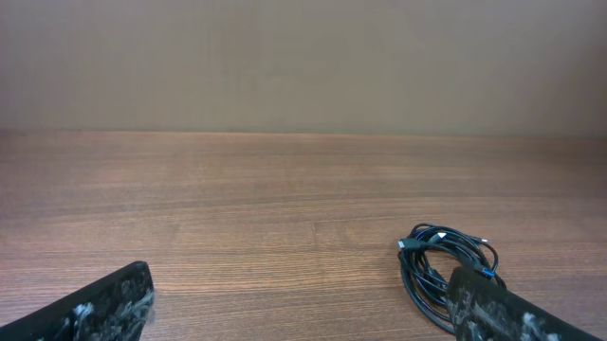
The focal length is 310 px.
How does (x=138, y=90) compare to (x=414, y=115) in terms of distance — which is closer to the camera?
(x=138, y=90)

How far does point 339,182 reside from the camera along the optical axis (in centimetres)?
47.5

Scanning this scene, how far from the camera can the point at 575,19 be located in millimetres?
589

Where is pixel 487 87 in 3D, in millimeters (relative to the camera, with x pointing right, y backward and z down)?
(384, -637, -176)

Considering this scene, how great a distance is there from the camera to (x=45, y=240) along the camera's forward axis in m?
0.329

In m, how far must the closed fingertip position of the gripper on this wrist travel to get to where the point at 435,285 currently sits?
0.244

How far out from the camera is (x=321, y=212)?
0.406 meters

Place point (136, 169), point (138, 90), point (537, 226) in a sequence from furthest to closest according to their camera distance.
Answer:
point (138, 90) > point (136, 169) > point (537, 226)

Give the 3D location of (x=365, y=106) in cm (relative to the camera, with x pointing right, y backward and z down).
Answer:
(12.6, -62.8, -13.3)

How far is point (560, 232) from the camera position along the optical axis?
404 mm

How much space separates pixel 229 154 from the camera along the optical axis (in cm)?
52.6

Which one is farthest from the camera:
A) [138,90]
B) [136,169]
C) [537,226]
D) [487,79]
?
[487,79]

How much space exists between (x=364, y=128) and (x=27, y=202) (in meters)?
0.562

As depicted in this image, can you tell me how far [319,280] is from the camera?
0.310 metres

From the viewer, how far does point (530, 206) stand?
1.487ft

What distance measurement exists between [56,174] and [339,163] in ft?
1.397

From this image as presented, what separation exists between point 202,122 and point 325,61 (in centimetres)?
26.5

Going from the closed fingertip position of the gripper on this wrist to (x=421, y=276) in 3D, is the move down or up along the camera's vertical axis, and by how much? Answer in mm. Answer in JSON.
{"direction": "down", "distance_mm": 68}

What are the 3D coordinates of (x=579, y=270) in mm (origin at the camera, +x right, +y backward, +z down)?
(314, -347, 113)

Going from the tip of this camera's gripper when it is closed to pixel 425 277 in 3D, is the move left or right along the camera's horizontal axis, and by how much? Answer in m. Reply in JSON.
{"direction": "right", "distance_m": 0.120}

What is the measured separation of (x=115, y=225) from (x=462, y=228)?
428mm

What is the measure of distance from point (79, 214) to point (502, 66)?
76.6 centimetres

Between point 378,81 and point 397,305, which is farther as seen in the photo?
point 378,81

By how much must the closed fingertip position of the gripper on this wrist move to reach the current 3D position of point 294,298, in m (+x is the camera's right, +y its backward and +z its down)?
(-0.008, -0.194, 0.086)

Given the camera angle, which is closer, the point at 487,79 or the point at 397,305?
the point at 397,305

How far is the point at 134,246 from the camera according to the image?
0.331 meters

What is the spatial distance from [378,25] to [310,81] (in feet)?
0.519
